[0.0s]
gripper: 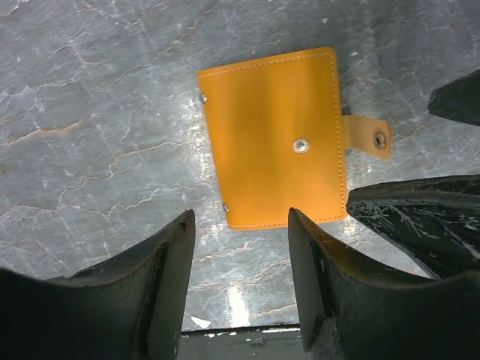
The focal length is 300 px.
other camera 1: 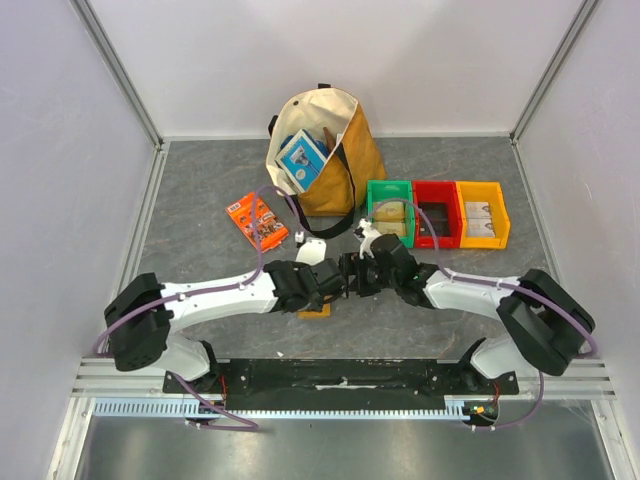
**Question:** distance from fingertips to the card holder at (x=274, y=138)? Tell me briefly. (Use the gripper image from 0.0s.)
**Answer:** About 55 mm.

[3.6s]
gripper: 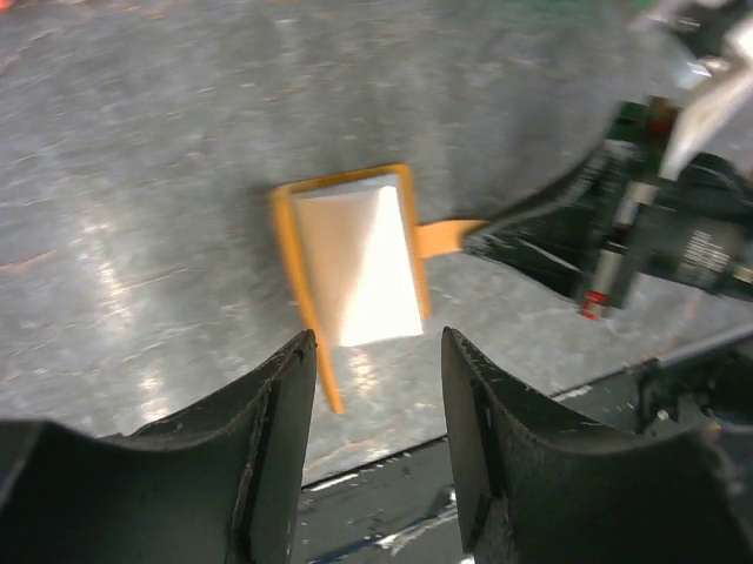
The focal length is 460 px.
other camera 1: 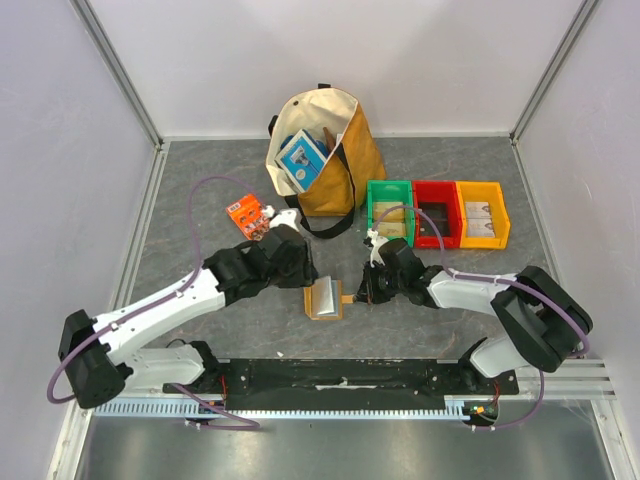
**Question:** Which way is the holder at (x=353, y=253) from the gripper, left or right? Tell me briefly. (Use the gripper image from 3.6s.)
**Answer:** Left.

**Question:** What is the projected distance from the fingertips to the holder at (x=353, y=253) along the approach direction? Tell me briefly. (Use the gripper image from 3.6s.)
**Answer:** About 97 mm along the axis.

